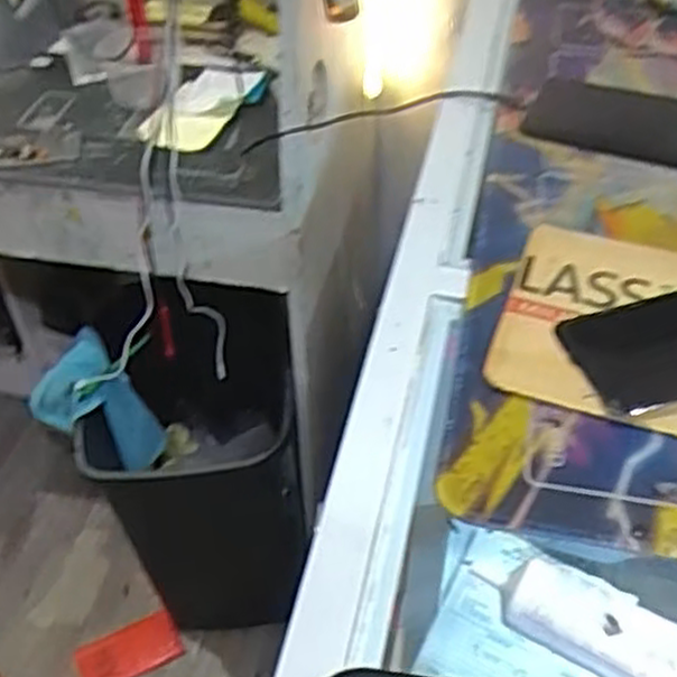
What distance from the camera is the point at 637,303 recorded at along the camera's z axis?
18.06 inches

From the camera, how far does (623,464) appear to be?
388 mm

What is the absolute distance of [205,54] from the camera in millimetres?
1356

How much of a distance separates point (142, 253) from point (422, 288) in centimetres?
68.3

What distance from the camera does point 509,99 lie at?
0.629m

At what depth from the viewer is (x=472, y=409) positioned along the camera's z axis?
0.414 meters

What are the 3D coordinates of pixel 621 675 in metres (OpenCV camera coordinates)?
(0.102, 0.121, 0.302)

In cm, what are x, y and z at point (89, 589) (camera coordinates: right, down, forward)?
(-45.5, 45.8, 155.0)

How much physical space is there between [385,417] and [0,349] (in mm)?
1534

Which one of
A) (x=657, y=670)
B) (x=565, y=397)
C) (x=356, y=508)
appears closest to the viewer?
(x=657, y=670)

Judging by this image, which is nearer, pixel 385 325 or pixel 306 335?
pixel 385 325

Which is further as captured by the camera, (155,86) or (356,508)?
(155,86)

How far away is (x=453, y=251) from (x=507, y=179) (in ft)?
0.260

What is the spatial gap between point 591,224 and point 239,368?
88.3 centimetres

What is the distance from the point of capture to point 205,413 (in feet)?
4.920

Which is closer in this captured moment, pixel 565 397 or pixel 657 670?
pixel 657 670

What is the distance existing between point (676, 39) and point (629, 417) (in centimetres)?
41.7

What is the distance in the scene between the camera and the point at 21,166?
1097 millimetres

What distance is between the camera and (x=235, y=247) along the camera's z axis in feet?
3.472

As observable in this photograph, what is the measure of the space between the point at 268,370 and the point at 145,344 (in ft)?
0.692

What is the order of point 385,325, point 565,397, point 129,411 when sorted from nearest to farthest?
point 565,397, point 385,325, point 129,411

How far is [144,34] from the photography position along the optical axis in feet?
4.294

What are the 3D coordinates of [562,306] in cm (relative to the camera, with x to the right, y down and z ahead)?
(12.1, -1.7, 46.1)
